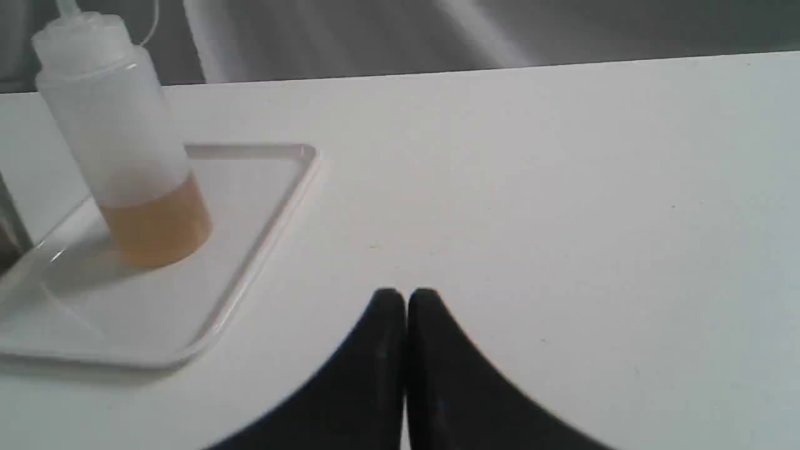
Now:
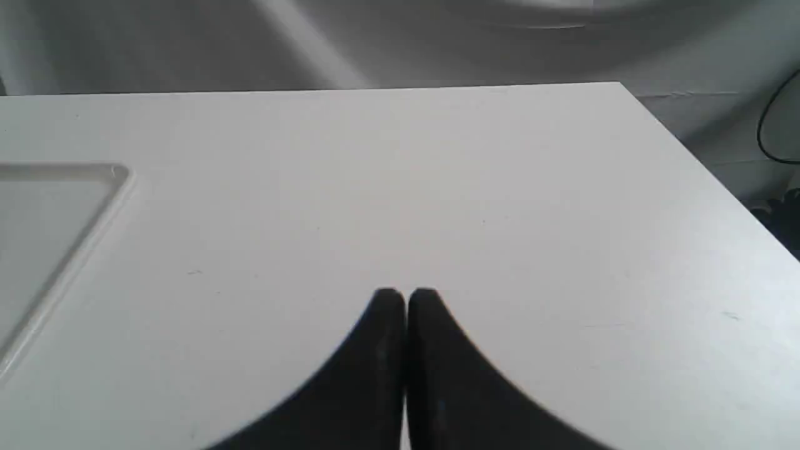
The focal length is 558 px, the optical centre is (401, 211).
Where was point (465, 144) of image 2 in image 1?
[653, 125]
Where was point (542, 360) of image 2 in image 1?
[752, 369]
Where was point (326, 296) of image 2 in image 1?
[503, 280]
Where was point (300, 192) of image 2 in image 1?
[474, 174]
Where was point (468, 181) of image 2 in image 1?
[657, 166]
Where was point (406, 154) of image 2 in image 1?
[585, 136]
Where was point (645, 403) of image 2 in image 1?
out of view
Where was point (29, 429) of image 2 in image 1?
[239, 380]
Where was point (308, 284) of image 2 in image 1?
[484, 267]
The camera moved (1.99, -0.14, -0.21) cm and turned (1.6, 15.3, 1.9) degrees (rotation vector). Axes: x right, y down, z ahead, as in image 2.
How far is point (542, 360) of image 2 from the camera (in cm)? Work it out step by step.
Match in image 1: (752, 369)
Lens distortion: small
With the camera's turn undone = (752, 369) rotated by (-1.6, -15.3, -1.9) degrees = (576, 358)
Disparity in x = 576 − 542 = 34 px
Pixels from centre = 576 − 401 = 175 px
Depth = (focal length × move right − pixels from centre × move ahead) ÷ disparity = (558 × 1.99 − 175 × (-0.21)) ÷ 34 = (1110.42 − (-36.75)) ÷ 34 = 1147.17 ÷ 34 = 33.7 cm
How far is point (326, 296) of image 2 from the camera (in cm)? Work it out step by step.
Match in image 1: (503, 280)
Lens distortion: small
With the camera's turn undone = (503, 280) rotated by (-1.6, -15.3, -1.9) degrees = (355, 294)
Disparity in x = 355 − 326 = 29 px
Pixels from centre = 355 − 401 = -46 px
Depth = (focal length × move right − pixels from centre × move ahead) ÷ disparity = (558 × 1.99 − (-46) × (-0.21)) ÷ 29 = (1110.42 − 9.66) ÷ 29 = 1100.76 ÷ 29 = 38.0 cm
